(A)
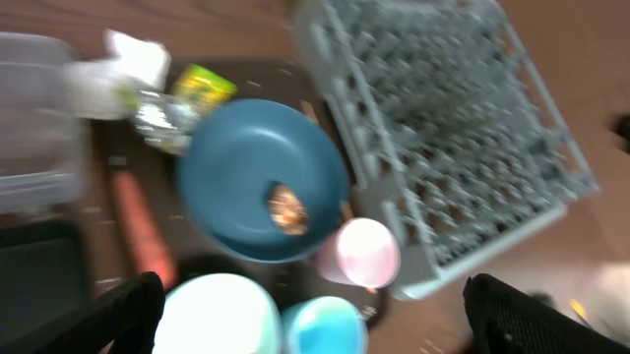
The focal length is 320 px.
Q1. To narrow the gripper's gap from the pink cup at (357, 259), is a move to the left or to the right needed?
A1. Right

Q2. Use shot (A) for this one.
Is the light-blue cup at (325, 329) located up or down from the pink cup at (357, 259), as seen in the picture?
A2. Down

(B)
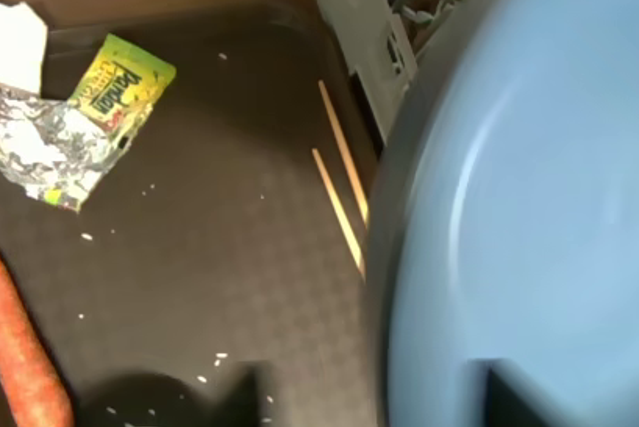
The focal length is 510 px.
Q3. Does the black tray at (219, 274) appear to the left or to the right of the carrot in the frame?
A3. Right

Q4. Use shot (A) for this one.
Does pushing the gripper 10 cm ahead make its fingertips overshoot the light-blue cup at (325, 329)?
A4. No

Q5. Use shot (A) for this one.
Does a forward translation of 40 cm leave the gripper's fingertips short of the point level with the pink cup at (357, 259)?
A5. No

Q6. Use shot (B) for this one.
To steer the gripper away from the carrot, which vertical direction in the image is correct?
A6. Up

